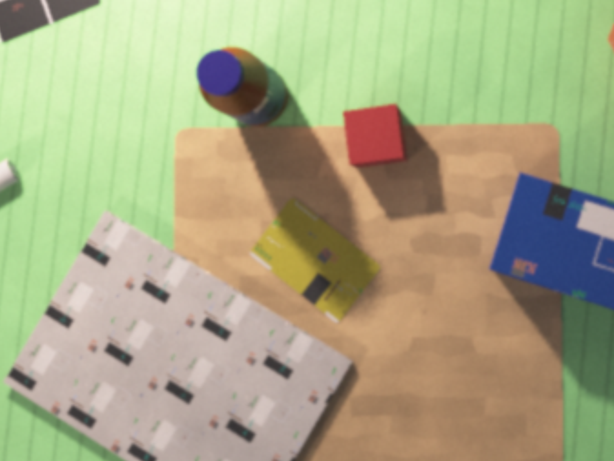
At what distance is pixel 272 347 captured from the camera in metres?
0.938

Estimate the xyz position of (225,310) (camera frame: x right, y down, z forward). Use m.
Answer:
(-0.061, 0.059, 0.945)

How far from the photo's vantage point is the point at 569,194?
0.843 meters

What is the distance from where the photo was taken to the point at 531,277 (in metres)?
0.847

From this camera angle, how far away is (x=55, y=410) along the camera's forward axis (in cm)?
96.5

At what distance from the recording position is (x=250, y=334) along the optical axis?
0.941m

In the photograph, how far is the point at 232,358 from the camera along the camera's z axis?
37.13 inches

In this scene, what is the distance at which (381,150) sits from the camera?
2.943ft

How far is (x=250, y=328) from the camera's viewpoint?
0.941m

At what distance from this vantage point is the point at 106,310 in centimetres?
96.0
